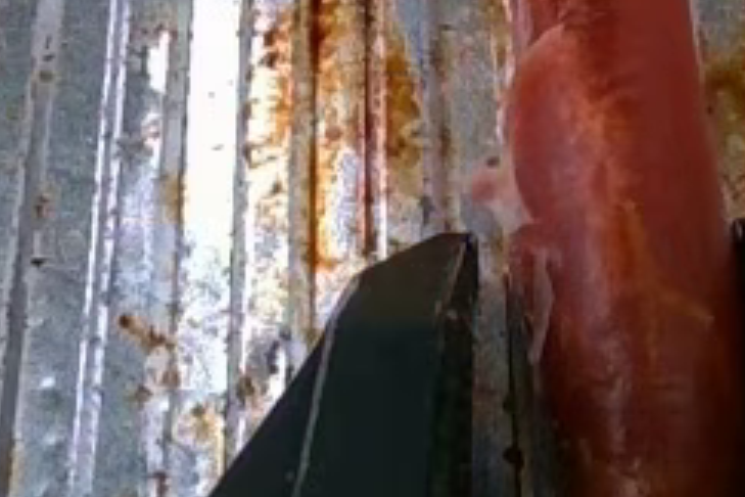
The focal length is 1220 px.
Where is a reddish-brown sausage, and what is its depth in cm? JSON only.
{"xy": [614, 231], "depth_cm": 8.6}
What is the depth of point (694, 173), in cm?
9.3
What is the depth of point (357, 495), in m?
0.063
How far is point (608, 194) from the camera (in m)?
0.088
